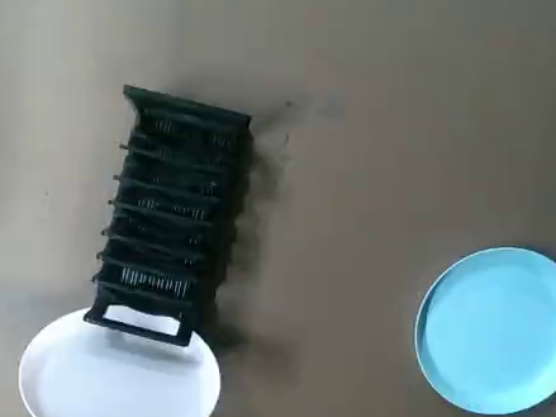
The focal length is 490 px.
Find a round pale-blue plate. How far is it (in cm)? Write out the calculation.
Location: (500, 321)
Edge pixels: (501, 247), (501, 413)
Apparent size = 413 - 247 = 166 px
Real size ≈ 18.6 cm
Distance from the camera = focal length * real size / apparent size = 490 * 18.6 / 166 = 54.9 cm
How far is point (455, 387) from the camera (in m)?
0.548
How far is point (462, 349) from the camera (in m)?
0.543
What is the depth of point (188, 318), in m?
0.499
